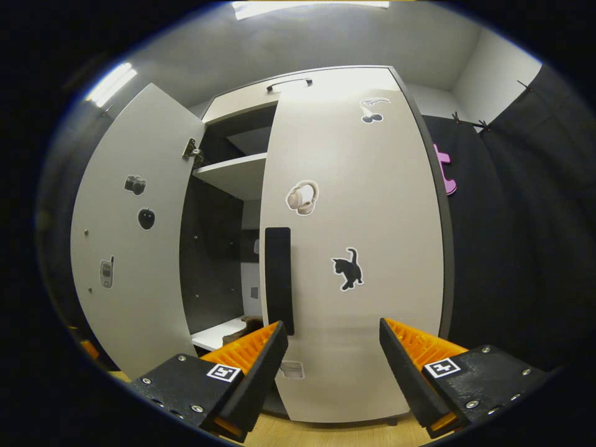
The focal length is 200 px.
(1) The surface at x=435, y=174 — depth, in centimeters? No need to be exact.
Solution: approximately 23 cm
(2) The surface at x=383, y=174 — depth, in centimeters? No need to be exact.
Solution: approximately 26 cm
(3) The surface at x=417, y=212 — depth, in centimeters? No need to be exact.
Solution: approximately 23 cm
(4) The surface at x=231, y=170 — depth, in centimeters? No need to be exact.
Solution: approximately 43 cm
